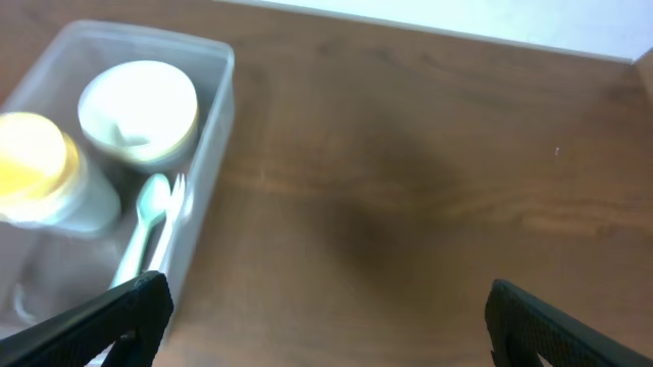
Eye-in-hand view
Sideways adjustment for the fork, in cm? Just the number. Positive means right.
-16.7
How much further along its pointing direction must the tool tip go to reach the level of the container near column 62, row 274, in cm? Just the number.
18.7
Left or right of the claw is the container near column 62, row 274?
left
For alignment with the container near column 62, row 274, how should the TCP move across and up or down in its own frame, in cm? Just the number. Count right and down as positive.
[-26.3, 15.0]
